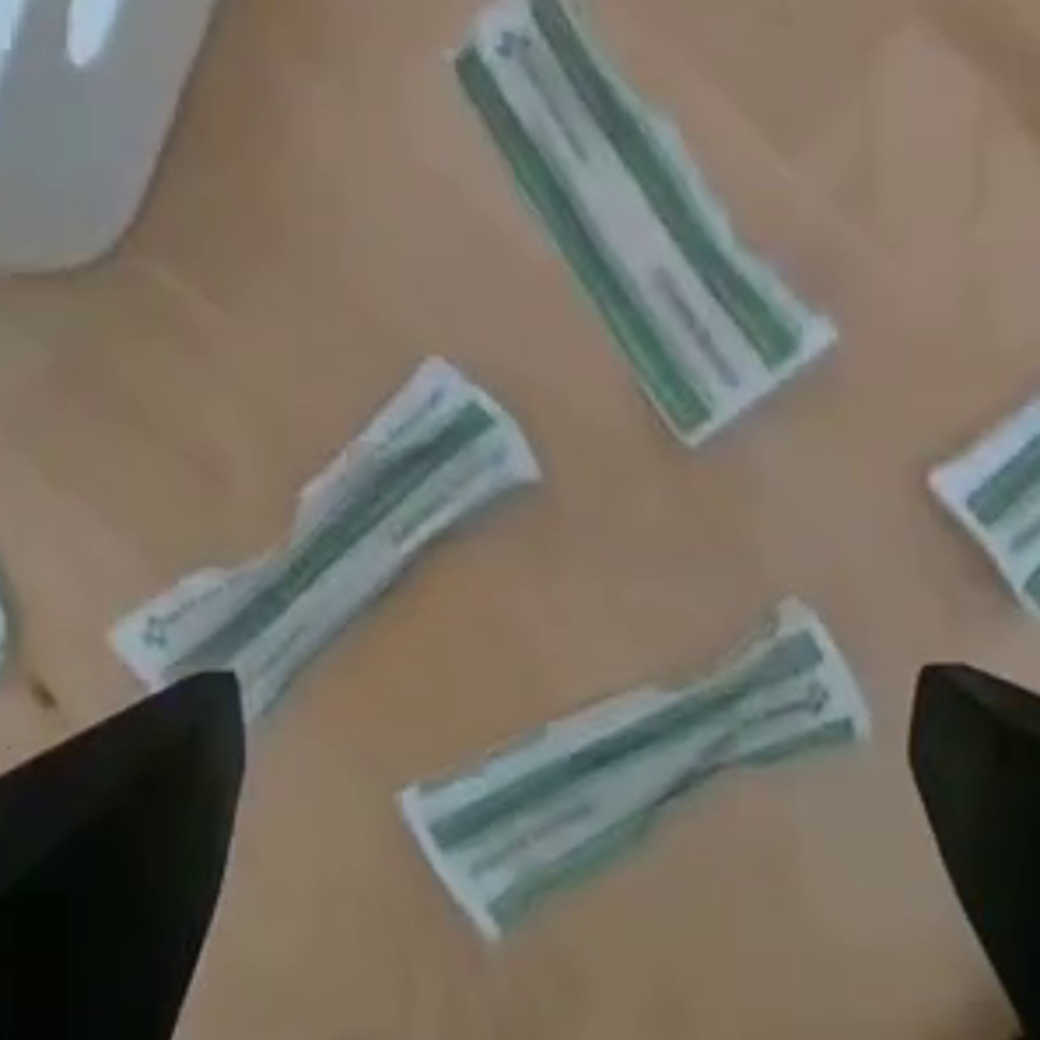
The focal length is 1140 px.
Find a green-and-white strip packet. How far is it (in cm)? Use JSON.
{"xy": [719, 334], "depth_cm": 21.3}
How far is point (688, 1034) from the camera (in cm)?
23.2
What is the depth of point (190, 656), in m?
0.220
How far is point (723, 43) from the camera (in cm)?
21.1
